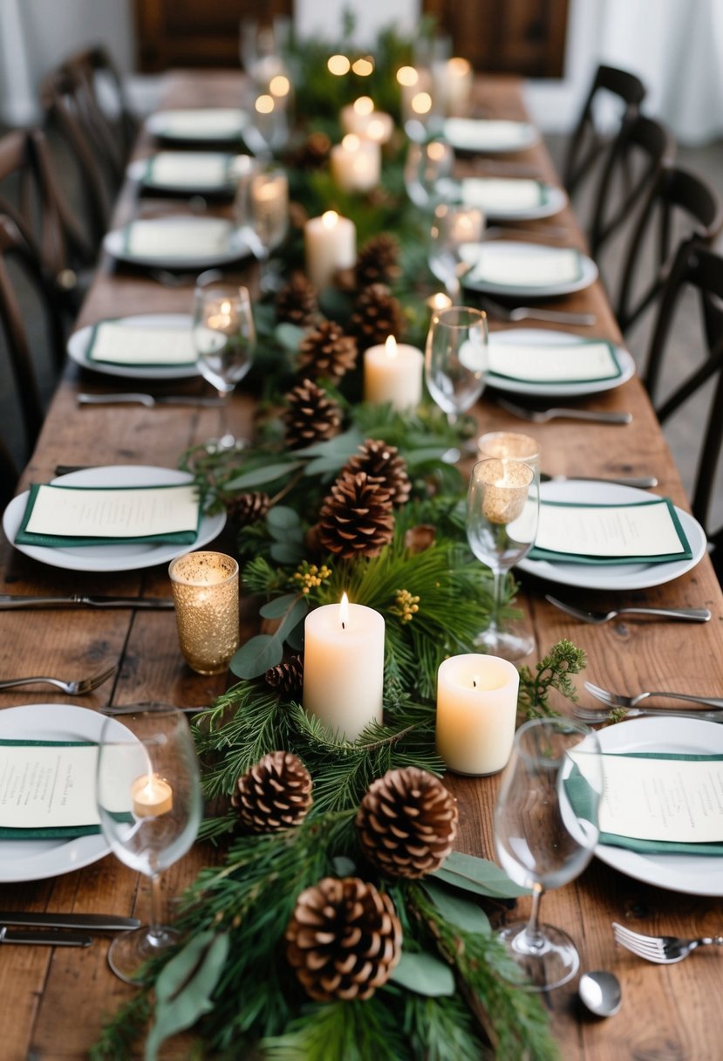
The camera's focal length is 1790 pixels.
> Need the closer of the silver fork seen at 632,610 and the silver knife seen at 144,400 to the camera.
silver fork
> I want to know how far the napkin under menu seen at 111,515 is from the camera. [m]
2.18
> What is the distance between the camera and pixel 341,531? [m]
1.94
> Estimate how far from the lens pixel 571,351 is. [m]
2.64
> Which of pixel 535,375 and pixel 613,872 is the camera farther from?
pixel 535,375
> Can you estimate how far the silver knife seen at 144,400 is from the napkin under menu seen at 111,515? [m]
0.37
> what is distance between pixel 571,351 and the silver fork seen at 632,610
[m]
0.68
